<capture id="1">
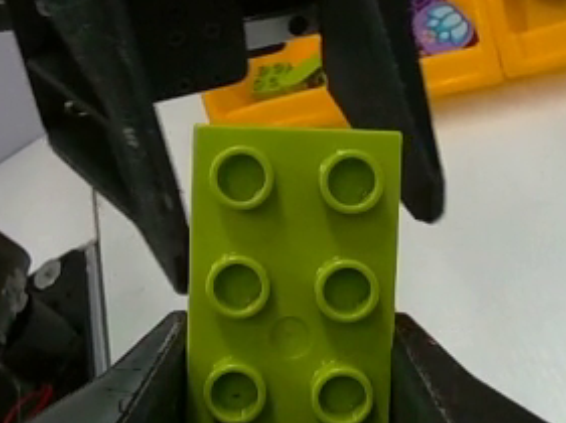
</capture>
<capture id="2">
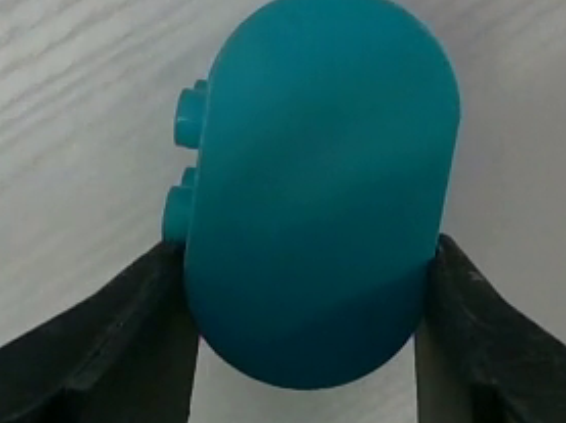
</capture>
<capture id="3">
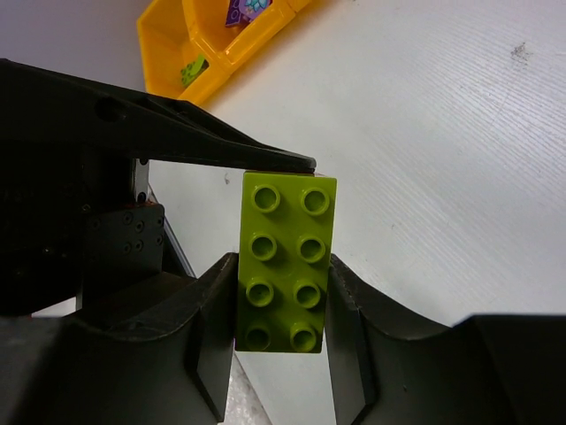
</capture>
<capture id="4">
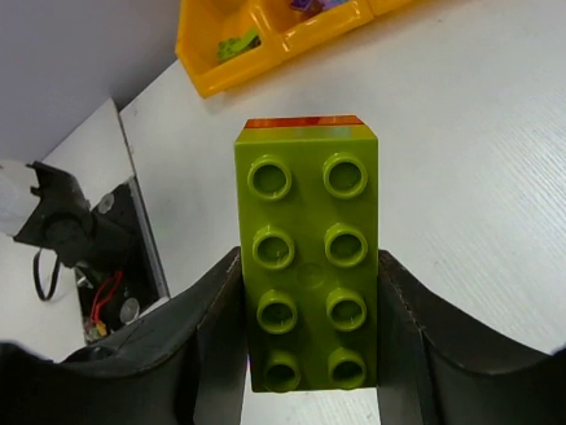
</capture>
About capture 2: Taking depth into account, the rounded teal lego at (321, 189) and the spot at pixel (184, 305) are 35 mm apart.
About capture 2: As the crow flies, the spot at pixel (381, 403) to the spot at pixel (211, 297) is 63 mm.
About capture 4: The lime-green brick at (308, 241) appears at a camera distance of 114 mm.
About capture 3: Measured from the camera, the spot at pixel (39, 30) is 523 mm away.
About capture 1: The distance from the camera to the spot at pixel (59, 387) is 621 mm.
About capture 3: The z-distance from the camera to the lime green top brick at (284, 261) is 118 mm.
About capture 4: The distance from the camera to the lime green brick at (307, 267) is 116 mm.
